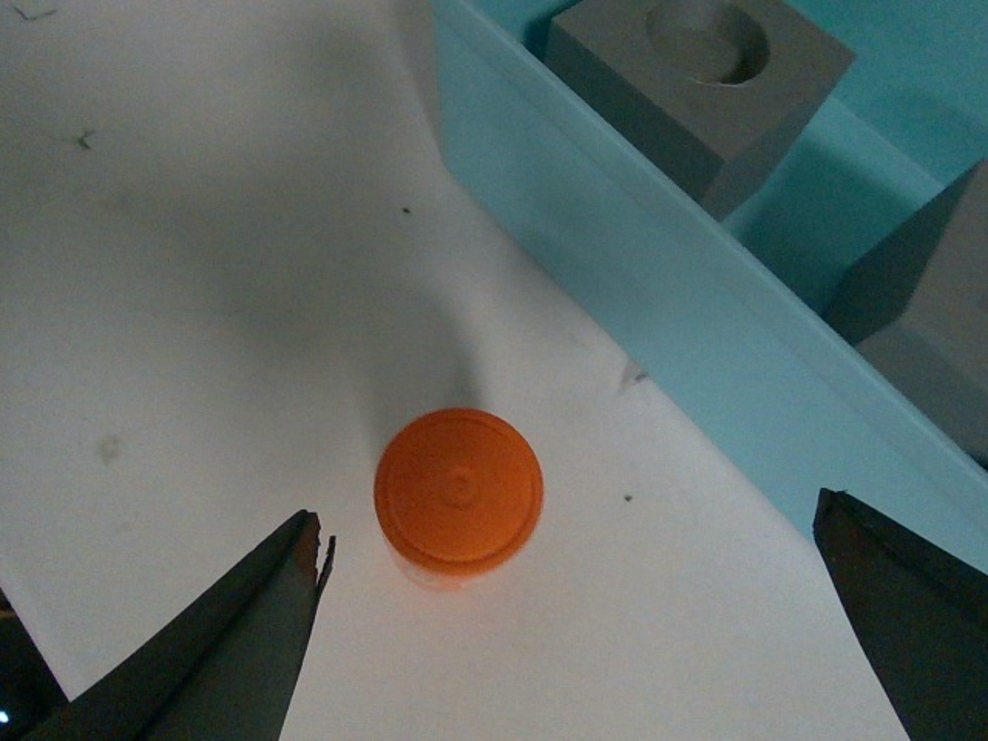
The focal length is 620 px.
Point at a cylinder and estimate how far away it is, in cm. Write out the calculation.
Position in the image: (459, 494)
Edge pixels: (420, 417), (495, 566)
Span in the image = sqrt((495 - 420)**2 + (566 - 417)**2) = 167 px
Physical span ~ 4.4 cm
Depth = focal length * physical span / span in the image = 620 * 4.4 / 167 = 16.3 cm
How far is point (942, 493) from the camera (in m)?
0.168
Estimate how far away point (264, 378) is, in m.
0.250
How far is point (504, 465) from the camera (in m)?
0.168
